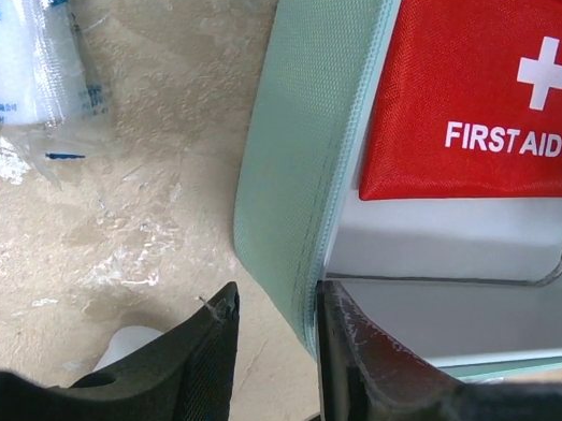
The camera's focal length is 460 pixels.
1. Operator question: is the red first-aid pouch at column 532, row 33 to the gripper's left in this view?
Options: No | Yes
No
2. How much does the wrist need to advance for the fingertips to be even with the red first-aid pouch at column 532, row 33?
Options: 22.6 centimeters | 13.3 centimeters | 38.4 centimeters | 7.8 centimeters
13.3 centimeters
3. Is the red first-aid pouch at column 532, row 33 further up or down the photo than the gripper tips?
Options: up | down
up
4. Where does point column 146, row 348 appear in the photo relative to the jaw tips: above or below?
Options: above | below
below
